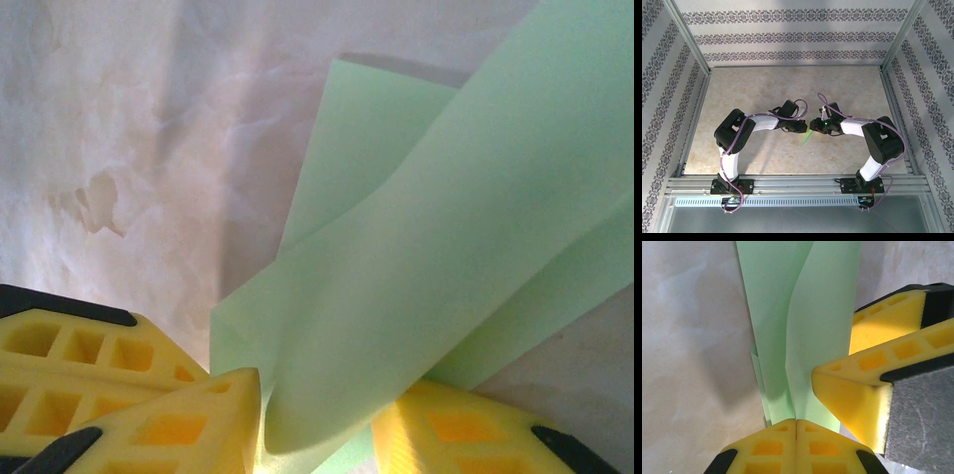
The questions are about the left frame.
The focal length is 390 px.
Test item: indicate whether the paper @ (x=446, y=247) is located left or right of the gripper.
Right.
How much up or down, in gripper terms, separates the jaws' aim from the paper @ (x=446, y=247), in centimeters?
Up 3.9 centimetres.
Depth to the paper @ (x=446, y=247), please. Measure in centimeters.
7.5 centimetres.
